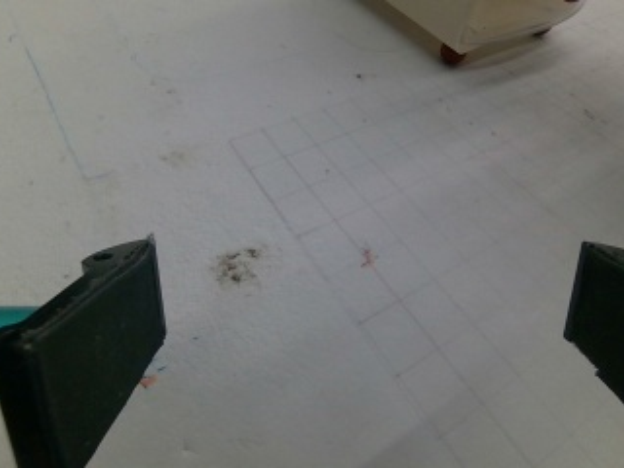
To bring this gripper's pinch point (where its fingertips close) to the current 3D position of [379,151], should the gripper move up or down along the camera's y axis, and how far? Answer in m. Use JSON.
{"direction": "up", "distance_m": 0.053}

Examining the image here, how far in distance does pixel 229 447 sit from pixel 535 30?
0.324 meters

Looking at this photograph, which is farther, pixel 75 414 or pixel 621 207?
pixel 621 207

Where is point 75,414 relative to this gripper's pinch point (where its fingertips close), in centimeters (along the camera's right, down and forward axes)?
(-4.7, 1.9, -5.0)

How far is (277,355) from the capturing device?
0.511ft

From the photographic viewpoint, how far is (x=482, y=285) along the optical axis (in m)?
0.182

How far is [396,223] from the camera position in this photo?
0.201 metres

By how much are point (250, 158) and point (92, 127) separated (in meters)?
0.087

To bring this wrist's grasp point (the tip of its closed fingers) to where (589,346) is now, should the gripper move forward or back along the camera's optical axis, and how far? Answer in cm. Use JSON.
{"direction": "back", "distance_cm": 2.3}

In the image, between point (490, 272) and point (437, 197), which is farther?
point (437, 197)

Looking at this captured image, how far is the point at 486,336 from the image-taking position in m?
0.167

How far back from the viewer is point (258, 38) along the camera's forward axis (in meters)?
0.299

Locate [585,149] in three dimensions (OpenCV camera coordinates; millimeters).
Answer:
(165, -51, 249)

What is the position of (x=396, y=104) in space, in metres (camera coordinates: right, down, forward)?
(0.053, -0.081, 0.262)

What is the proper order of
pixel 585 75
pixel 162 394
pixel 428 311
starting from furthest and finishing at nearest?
pixel 585 75 > pixel 428 311 > pixel 162 394

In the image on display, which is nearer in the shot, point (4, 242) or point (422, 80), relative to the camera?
point (4, 242)

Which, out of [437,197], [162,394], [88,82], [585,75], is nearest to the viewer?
[162,394]

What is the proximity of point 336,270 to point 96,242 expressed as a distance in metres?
0.102

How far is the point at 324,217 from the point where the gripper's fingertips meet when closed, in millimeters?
88

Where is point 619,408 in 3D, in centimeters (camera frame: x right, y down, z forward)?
(11.3, 6.4, 15.2)

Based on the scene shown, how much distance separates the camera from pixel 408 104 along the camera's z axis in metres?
0.263

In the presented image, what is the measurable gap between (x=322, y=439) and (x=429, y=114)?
0.651 feet

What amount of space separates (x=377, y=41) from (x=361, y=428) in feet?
0.885

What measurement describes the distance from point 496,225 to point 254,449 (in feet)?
0.487

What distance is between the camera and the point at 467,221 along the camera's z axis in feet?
0.671

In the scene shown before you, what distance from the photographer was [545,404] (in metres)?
0.151

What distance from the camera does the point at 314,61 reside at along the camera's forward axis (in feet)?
0.938
